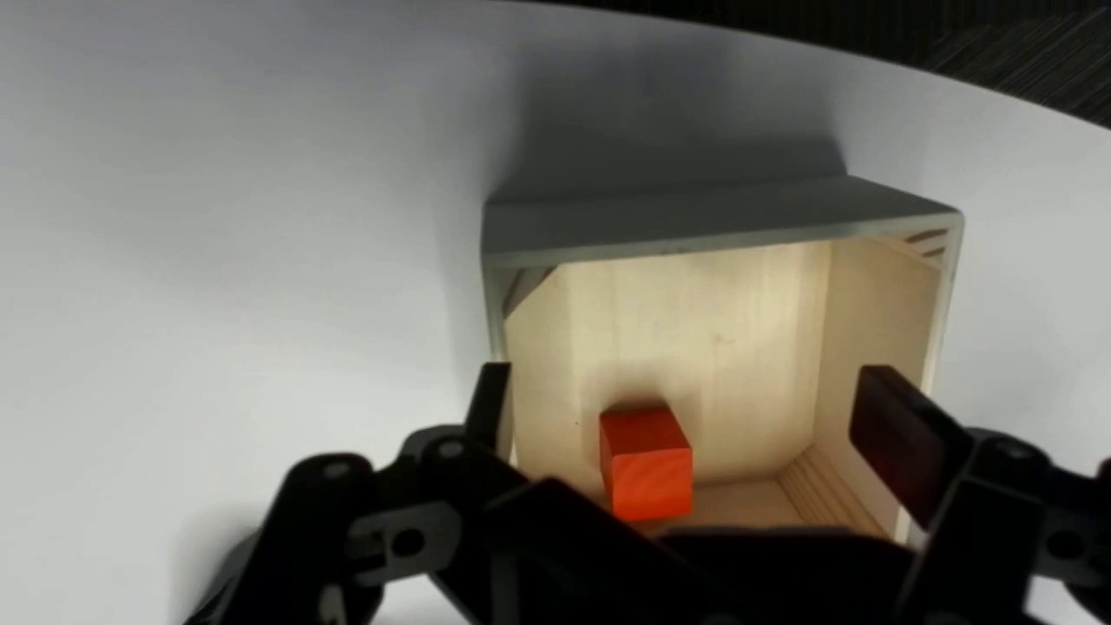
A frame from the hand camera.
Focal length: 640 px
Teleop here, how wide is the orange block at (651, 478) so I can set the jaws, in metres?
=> approx. 0.034 metres
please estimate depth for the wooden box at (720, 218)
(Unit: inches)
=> approx. 7.2 inches
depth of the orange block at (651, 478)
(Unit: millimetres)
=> approx. 236 millimetres
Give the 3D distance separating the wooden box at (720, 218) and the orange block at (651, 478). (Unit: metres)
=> approx. 0.103 metres
